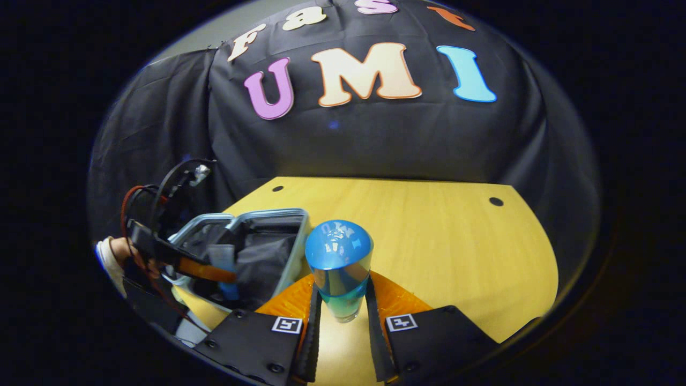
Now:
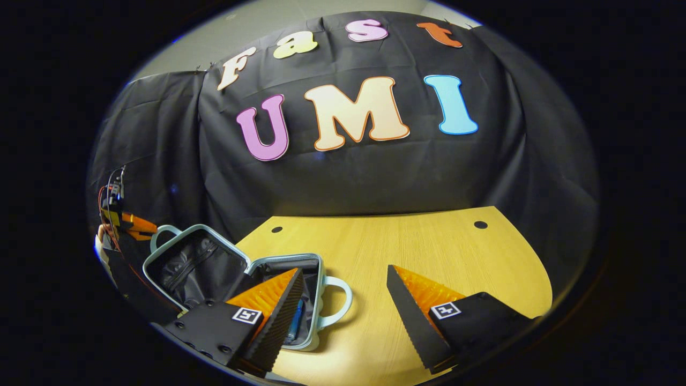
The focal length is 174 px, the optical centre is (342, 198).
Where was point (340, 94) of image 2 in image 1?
[348, 55]
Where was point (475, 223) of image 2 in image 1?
[490, 199]
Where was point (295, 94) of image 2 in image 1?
[302, 58]
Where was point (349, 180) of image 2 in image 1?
[355, 138]
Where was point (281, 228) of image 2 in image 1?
[281, 187]
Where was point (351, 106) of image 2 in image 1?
[359, 66]
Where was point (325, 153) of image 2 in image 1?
[330, 109]
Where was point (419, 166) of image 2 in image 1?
[431, 128]
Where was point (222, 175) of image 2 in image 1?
[229, 137]
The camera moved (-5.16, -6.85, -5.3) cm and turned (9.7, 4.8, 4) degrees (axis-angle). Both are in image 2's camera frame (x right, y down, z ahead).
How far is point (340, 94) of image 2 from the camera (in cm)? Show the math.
In image 1: (348, 55)
Lens distortion: too large to triangulate
Estimated depth ≈ 64.0 cm
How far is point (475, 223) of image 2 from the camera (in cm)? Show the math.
In image 1: (490, 199)
Lens distortion: too large to triangulate
Estimated depth ≈ 54.4 cm
